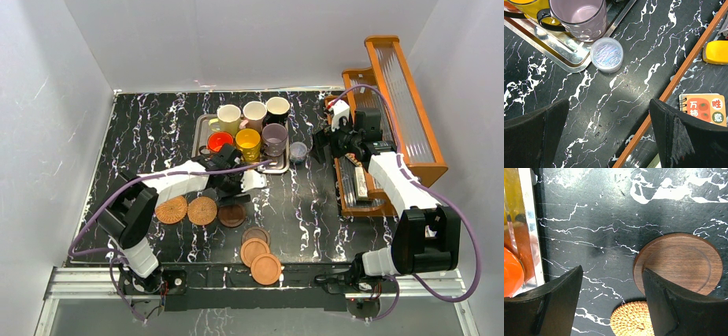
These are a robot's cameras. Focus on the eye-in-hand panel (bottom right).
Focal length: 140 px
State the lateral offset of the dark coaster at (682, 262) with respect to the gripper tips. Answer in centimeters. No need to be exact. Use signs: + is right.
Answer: 7
